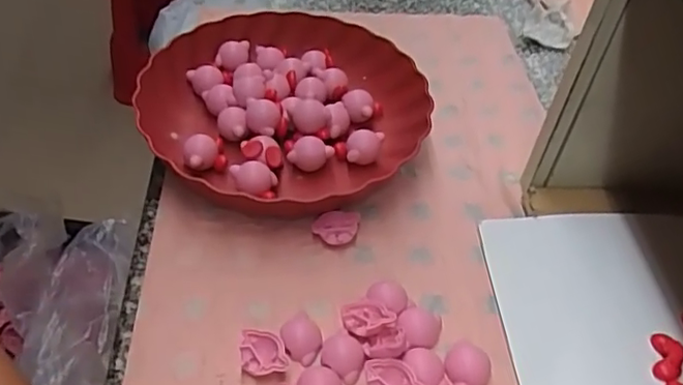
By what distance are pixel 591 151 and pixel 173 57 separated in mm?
358

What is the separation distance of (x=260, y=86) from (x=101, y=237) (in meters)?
0.700

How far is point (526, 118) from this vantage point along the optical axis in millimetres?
581

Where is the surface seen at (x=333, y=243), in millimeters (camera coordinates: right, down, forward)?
(-6, 38, 454)

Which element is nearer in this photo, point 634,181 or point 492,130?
point 634,181

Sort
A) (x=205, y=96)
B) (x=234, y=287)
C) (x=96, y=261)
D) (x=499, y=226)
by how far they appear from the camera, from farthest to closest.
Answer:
(x=96, y=261) → (x=205, y=96) → (x=499, y=226) → (x=234, y=287)

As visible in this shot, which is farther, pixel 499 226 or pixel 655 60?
pixel 499 226

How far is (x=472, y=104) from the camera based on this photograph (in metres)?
0.583

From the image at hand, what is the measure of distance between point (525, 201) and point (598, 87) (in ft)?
0.362

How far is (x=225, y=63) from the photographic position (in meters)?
0.576

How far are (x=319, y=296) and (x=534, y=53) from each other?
38.6 cm

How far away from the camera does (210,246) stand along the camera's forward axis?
452 mm

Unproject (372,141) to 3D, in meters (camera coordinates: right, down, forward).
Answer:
(0.025, -0.043, 0.512)

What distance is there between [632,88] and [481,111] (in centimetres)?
17.5

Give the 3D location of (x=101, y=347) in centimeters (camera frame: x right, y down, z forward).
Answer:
(-39.5, 25.5, 97.2)

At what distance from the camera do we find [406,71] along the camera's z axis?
546mm

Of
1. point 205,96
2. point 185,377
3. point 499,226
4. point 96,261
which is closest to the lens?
point 185,377

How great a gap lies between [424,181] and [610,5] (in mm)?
194

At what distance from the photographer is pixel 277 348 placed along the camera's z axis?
1.249 feet

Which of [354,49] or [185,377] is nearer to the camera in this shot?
[185,377]

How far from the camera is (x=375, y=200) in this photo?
19.40 inches

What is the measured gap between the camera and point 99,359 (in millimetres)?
975

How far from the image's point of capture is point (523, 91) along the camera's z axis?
0.611 metres
